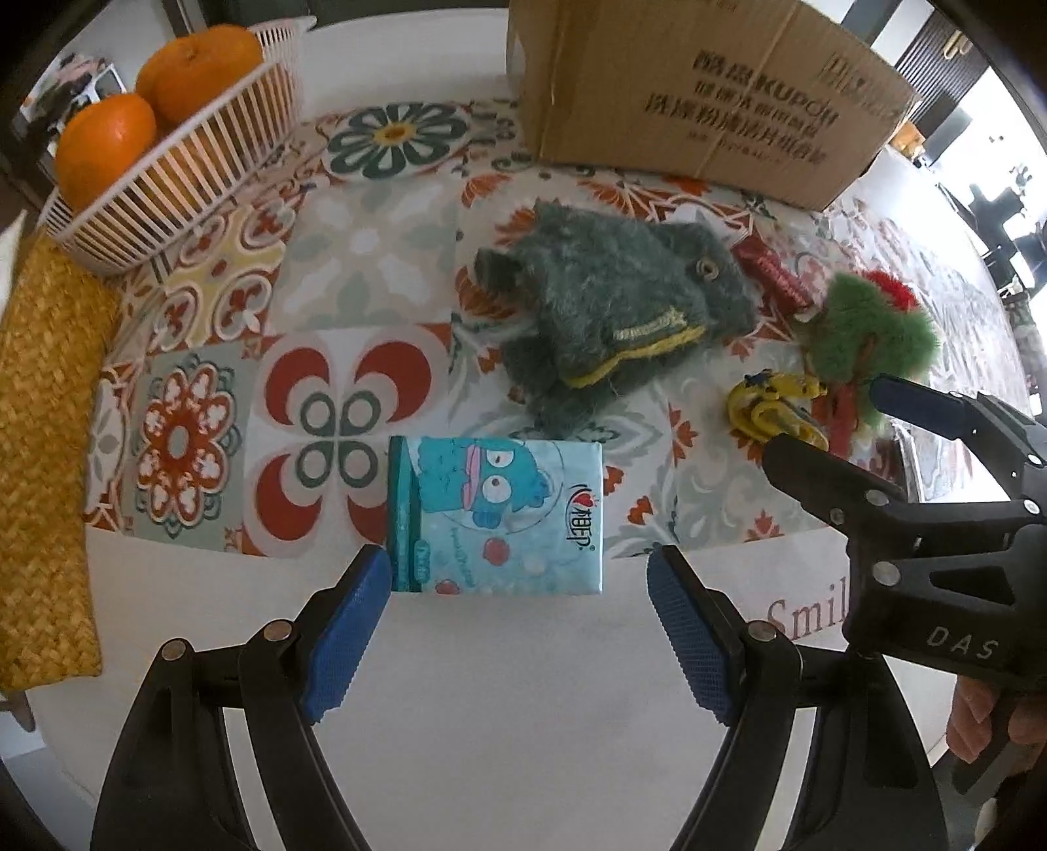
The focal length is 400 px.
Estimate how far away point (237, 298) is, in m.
0.16
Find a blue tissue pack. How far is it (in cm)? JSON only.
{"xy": [485, 515], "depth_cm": 12.4}
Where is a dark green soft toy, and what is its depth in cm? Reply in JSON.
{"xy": [623, 296], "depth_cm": 13.7}
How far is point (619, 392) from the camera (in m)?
0.16
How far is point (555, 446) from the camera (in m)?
0.13
